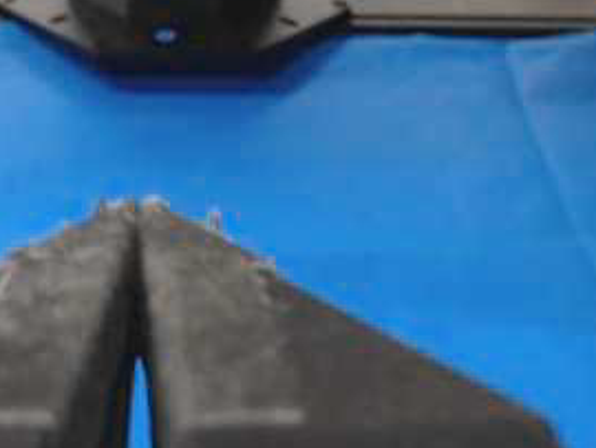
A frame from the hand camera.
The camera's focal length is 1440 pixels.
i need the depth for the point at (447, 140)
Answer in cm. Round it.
72 centimeters
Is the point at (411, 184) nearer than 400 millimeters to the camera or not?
no
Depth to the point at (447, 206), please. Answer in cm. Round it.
67 centimeters
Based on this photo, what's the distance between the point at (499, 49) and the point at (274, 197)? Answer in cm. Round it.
21 centimeters
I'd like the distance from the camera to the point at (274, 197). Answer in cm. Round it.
66 centimeters
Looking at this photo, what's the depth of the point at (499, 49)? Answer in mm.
804 millimeters
